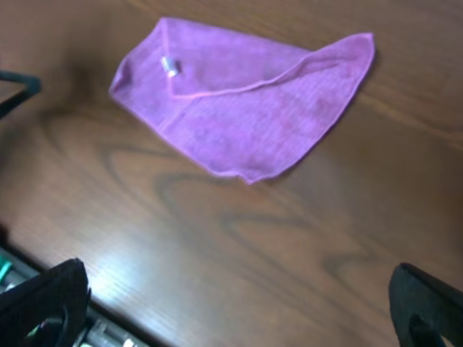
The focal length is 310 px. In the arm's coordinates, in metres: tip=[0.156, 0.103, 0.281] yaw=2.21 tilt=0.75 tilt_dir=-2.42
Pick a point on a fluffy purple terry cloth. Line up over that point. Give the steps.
Fluffy purple terry cloth: at (254, 99)
Going straight down, the gripper lands at: (253, 278)
Error right in the image ≈ 0.002 m
Error up in the image ≈ 0.236 m
Image right, in the arm's axes = (cos(yaw), sin(yaw)) = (cos(2.21), sin(2.21)) = (-0.597, 0.803)
Image up, in the arm's axes = (-sin(yaw), cos(yaw)) = (-0.803, -0.597)
Move = error right · image right + error up · image up = 0.002 · (-0.597, 0.803) + 0.236 · (-0.803, -0.597) = (-0.191, -0.139) m
Goal = tip + move = (0.156, 0.103) + (-0.191, -0.139) = (-0.035, -0.036) m
Distance to move = √((-0.191)² + (-0.139)²) = 0.236 m
Lined up before the move (within 0.02 m)? 0.236 ≥ 0.02, so no
